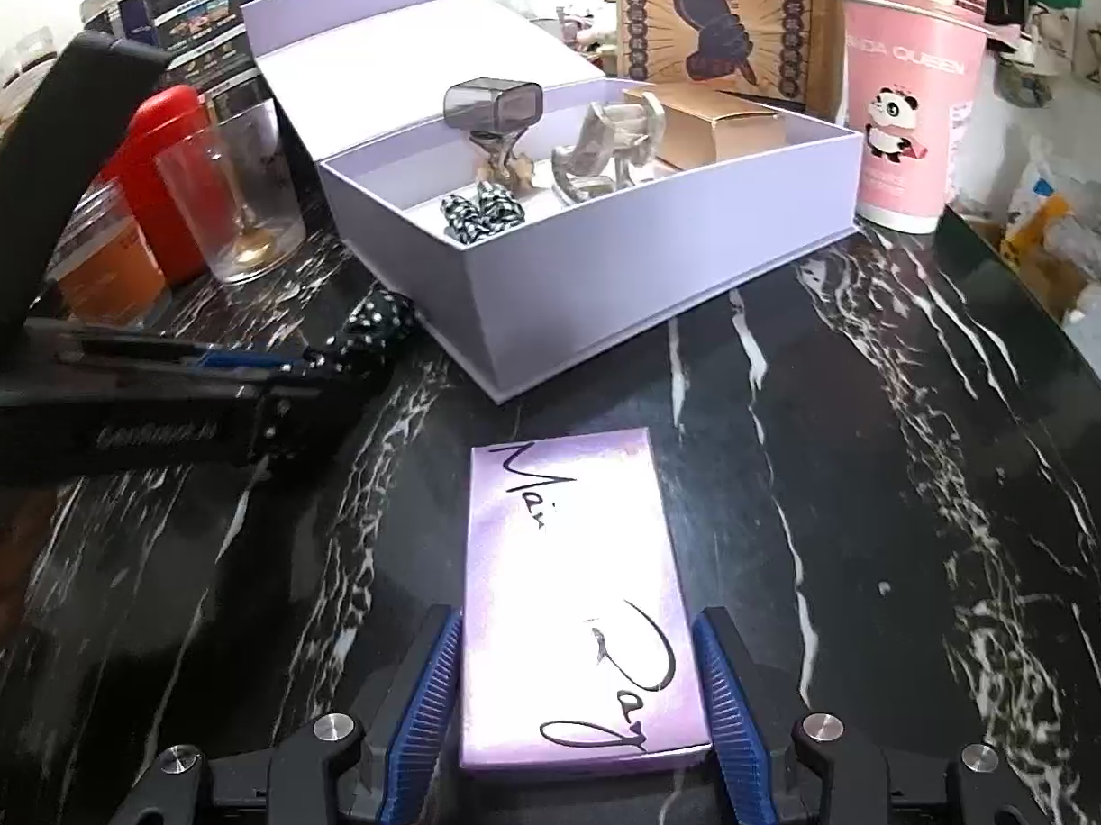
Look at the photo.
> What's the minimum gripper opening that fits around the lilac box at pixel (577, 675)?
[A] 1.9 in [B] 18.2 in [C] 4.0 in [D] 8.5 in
[A]
